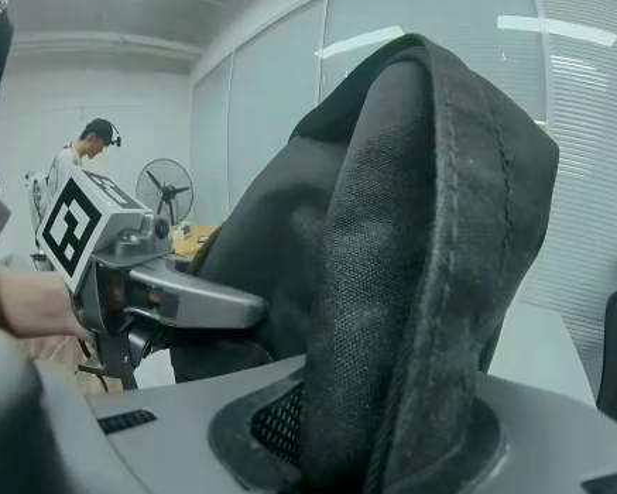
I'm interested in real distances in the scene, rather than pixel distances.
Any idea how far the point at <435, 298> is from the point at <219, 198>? about 2.199 metres
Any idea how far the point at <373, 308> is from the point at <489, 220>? about 0.052 metres
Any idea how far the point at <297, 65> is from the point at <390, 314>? about 1.515 metres
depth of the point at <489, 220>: about 0.056 metres
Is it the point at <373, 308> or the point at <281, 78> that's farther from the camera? the point at <281, 78>
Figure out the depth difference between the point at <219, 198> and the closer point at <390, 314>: about 1.942 metres
